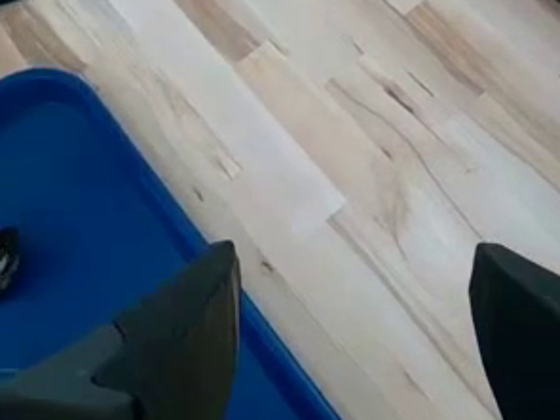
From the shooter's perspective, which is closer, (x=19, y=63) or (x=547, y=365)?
(x=547, y=365)

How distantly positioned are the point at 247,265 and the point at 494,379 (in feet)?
1.152

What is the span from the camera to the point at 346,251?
43.4 cm

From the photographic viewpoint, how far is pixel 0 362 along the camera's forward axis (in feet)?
1.481

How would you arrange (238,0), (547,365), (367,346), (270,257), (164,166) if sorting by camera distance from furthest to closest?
(238,0) → (164,166) → (270,257) → (367,346) → (547,365)

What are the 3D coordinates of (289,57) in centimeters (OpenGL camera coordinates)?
(0.8, 12.3, -49.2)

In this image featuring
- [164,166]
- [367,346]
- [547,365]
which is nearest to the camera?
[547,365]

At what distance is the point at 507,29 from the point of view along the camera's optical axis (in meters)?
0.466

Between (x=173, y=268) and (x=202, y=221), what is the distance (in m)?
0.040

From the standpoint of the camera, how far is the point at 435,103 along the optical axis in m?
0.458

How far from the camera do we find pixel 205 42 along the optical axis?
0.511 m

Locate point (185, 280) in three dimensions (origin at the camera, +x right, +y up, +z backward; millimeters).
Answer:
(-14, -10, -92)

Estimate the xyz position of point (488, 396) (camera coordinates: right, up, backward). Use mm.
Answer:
(131, -116, -389)

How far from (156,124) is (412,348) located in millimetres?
259

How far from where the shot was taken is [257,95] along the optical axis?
0.486m

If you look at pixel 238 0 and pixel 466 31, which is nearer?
pixel 466 31

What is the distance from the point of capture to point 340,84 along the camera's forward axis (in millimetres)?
476

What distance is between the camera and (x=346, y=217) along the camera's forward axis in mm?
442

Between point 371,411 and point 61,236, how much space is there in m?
0.259

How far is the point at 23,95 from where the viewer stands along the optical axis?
0.511 metres

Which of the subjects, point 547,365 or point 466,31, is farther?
point 466,31

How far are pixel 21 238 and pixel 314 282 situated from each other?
0.226m

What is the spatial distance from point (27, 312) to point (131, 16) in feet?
0.854
